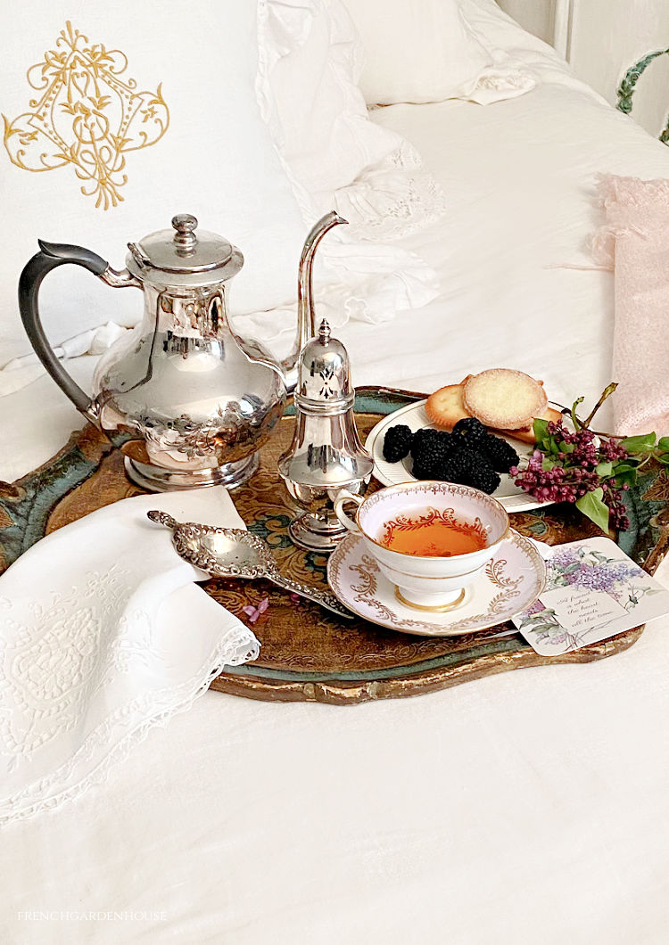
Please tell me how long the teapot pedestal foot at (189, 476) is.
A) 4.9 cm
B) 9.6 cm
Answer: B
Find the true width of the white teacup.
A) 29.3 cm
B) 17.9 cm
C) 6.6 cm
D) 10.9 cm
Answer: D
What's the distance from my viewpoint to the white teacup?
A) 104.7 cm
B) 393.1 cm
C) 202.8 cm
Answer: A
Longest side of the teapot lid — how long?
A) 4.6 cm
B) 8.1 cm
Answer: B
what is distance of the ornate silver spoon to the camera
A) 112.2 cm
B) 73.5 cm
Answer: A
